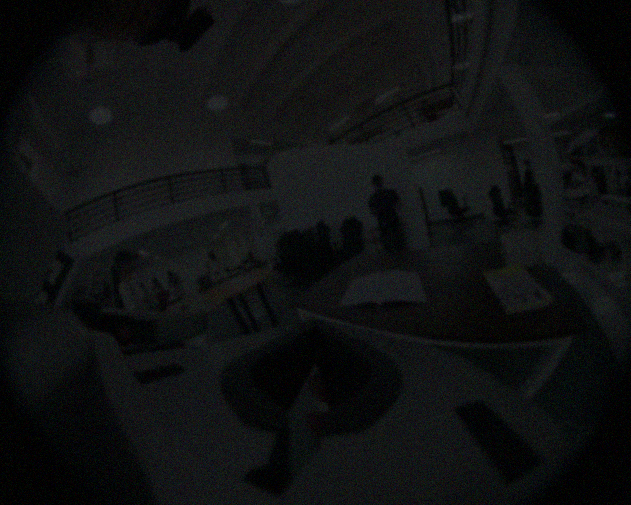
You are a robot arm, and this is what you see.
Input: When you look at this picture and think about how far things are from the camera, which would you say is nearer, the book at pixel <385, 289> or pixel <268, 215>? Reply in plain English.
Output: The book at pixel <385, 289> is closest.
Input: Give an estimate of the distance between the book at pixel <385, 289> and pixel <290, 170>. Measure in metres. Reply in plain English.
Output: ~4.34 m
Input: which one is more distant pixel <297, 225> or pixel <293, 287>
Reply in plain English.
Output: Farther: pixel <297, 225>
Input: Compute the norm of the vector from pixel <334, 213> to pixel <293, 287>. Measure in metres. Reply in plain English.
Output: Roughly 1.99 m in a straight line.
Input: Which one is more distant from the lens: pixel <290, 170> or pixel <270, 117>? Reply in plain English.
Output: Pixel <270, 117> is farther.
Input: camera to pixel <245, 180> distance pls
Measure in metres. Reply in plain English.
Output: That's 4.32 m.
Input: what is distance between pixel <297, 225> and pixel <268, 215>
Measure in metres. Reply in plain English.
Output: Looks like 4.27 m.
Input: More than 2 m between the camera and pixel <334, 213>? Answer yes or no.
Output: Yes
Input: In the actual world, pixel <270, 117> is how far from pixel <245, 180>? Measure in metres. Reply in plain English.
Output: About 3.48 m.
